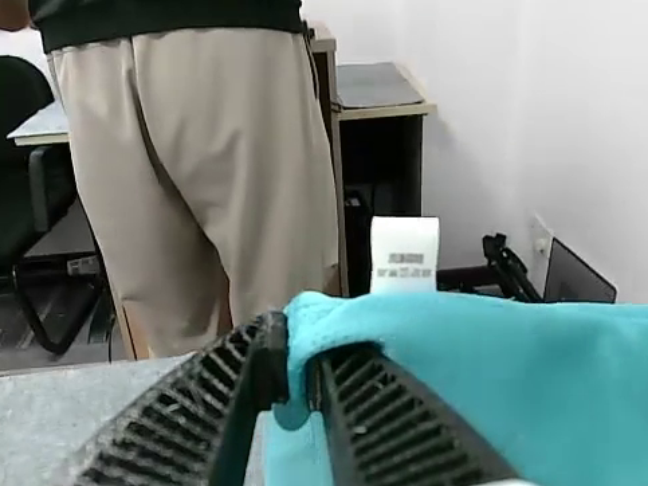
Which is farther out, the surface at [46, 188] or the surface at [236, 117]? the surface at [46, 188]
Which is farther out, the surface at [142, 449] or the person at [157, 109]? the person at [157, 109]
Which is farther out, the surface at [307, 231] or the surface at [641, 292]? the surface at [641, 292]
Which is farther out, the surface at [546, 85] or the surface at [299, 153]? the surface at [546, 85]
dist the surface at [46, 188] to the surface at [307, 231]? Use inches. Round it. around 43 in
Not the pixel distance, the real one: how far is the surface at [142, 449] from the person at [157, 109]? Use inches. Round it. around 25 in
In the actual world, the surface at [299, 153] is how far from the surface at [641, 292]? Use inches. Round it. around 27 in
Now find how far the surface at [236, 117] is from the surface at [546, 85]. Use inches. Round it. around 33 in
